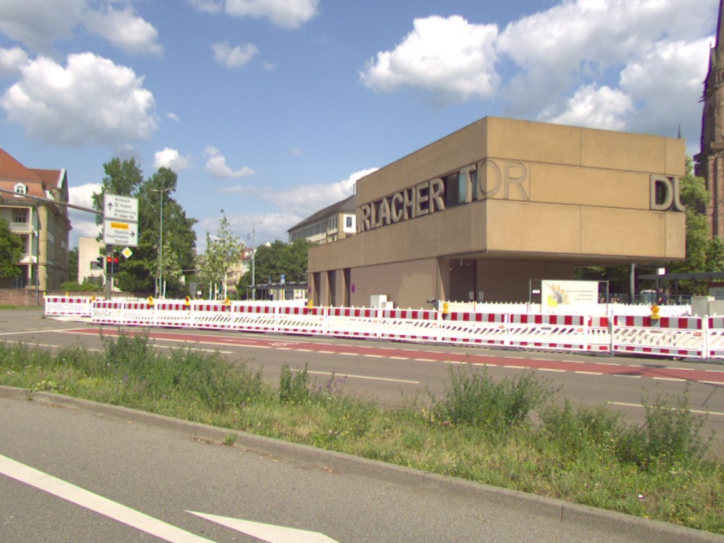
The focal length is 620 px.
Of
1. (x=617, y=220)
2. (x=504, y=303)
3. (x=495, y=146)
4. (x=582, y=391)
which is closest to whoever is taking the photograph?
(x=582, y=391)

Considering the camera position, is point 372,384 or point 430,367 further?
point 430,367

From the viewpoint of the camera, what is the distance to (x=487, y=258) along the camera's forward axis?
24682mm

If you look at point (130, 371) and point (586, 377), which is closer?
point (130, 371)

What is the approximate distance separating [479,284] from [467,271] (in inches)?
29.0

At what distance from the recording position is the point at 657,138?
25.3 meters

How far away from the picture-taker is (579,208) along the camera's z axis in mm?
23798

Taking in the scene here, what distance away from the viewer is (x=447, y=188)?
2672 centimetres

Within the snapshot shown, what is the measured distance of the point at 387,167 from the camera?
99.5 ft

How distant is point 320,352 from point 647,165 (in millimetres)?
16295

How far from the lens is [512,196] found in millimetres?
22722

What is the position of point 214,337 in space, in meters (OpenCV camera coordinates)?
(-4.96, 2.15, 20.60)

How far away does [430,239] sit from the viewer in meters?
26.0

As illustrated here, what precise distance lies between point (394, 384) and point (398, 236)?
741 inches

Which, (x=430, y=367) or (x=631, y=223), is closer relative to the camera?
(x=430, y=367)

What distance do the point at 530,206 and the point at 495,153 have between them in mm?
2265

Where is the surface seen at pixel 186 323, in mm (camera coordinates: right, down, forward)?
(-8611, 2494, 30045)

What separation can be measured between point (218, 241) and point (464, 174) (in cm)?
1526

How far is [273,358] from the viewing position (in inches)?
568

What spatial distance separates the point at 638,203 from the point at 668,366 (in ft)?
41.5

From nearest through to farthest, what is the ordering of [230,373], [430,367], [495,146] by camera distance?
1. [230,373]
2. [430,367]
3. [495,146]

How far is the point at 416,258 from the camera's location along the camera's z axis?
89.3ft

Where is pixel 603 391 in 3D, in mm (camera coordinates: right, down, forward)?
(3841, 1868, 10226)
